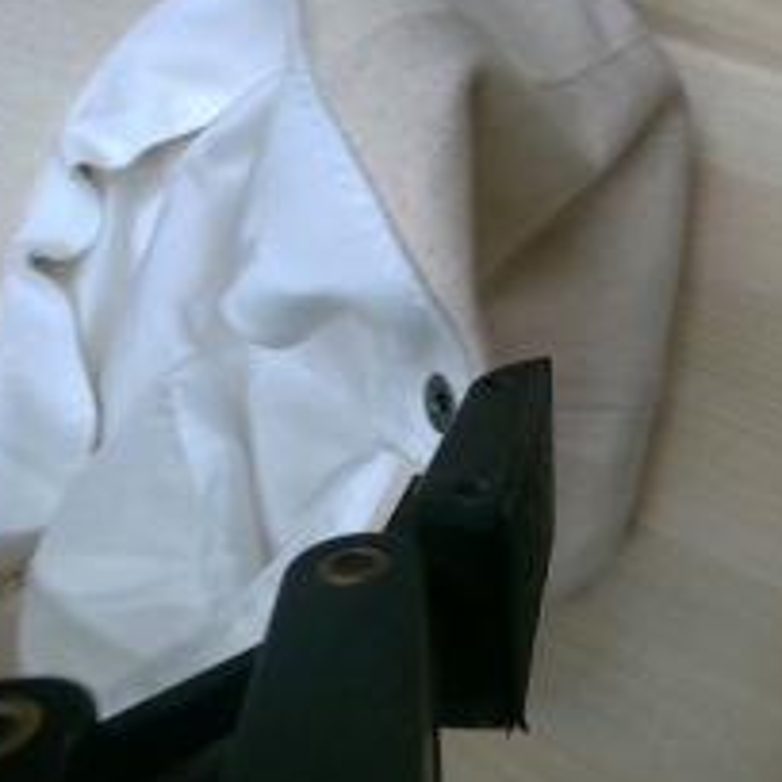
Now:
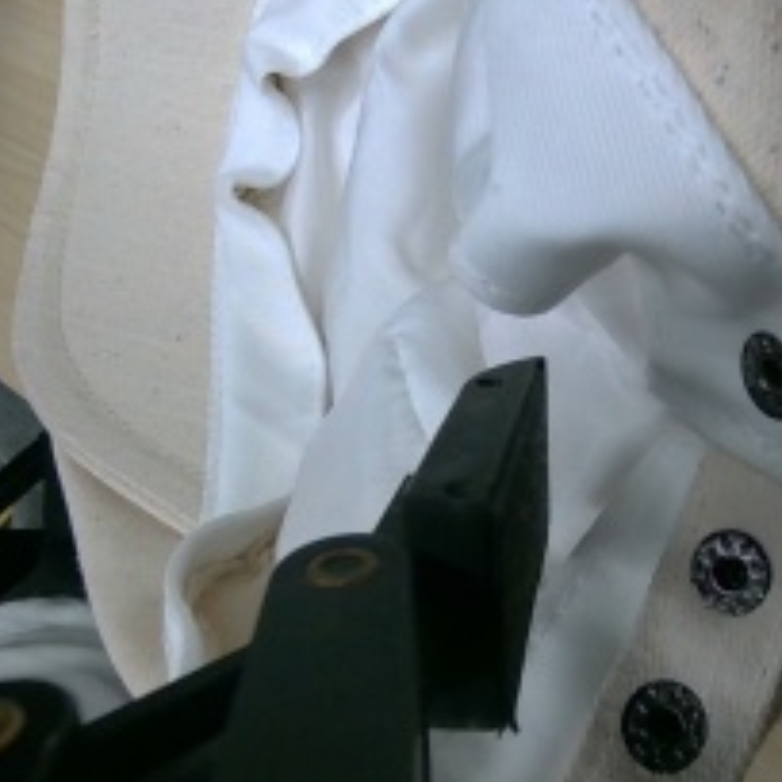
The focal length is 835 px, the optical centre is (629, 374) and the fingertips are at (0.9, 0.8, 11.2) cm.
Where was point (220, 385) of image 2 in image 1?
out of view
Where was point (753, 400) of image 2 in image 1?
[430, 422]
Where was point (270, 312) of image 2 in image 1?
[46, 370]
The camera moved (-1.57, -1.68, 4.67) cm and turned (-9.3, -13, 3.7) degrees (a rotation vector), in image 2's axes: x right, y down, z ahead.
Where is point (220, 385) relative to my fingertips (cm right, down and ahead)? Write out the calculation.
In image 1: out of view, so can't triangulate
Depth ≈ 21.2 cm
Right of the camera = (x - centre x) * depth / focal length = (220 - 629) * 21.2 / 835 = -10.4 cm
Down from the camera = (y - centre y) * depth / focal length = (385 - 374) * 21.2 / 835 = 0.3 cm
Offset = (right, down, depth) - fingertips = (-10.4, 0.3, 21.2) - (0.9, 0.8, 11.2) = (-11.3, -0.5, 10.0) cm
Is that point where the fingertips would close? no
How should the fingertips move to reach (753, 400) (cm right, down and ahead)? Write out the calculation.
In image 1: (430, 422)
Lens distortion: small
Corrected for the turn = (430, 422) rotated by (9.3, 13, -3.7) degrees = (622, 293)
Parallax in x = 622 - 753 = -131 px
Pixels from centre = 622 - 629 = -7 px
Depth = (focal length * move right - pixels from centre * move ahead) / parallax = (835 * (-1.57) - (-7) * 4.67) / (-131) = (-1310.95 - (-32.69)) / (-131) = -1278.26 / (-131) = 9.8 cm
Right of the camera = (x - centre x) * depth / focal length = (753 - 629) * 9.8 / 835 = 1.5 cm
Down from the camera = (y - centre y) * depth / focal length = (400 - 374) * 9.8 / 835 = 0.3 cm
Offset = (right, down, depth) - fingertips = (1.5, 0.3, 9.8) - (0.9, 0.8, 11.2) = (0.6, -0.5, -1.4) cm
Is that point where the fingertips would close? yes
